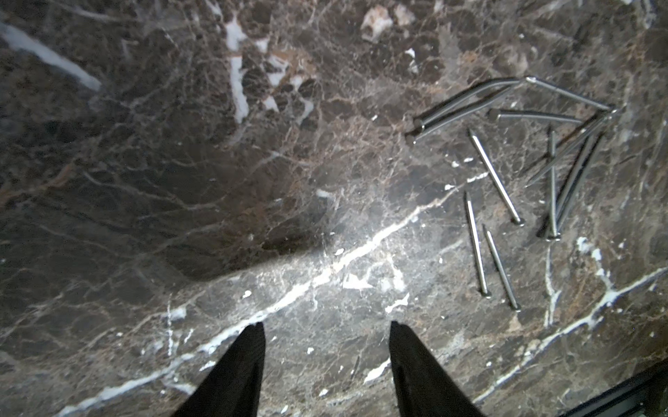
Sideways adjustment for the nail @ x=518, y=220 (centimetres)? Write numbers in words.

thirteen centimetres right

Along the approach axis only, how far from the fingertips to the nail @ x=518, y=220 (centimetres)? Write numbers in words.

seven centimetres

